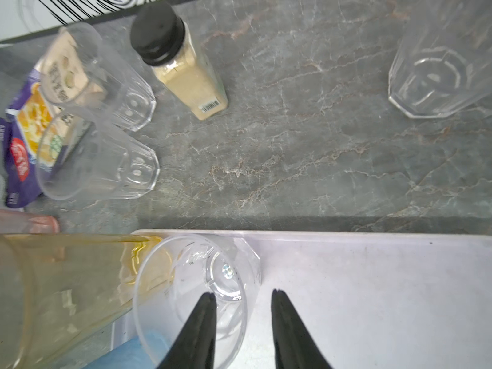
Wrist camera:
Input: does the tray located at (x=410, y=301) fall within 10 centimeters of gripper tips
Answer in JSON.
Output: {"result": false}
